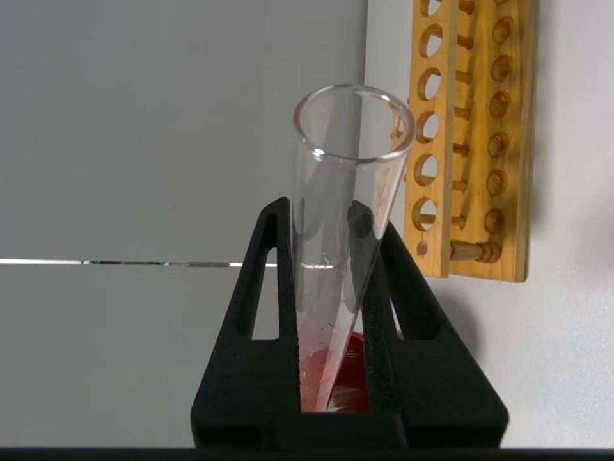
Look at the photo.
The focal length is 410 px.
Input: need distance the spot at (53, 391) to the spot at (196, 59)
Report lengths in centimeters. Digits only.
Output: 34.8
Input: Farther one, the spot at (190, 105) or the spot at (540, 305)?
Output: spot at (190, 105)
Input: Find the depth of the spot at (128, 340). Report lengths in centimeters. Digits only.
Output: 39.6
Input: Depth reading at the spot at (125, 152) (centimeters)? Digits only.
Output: 38.8
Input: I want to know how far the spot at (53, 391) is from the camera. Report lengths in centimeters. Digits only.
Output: 36.7
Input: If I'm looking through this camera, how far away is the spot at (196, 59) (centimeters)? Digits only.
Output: 41.5
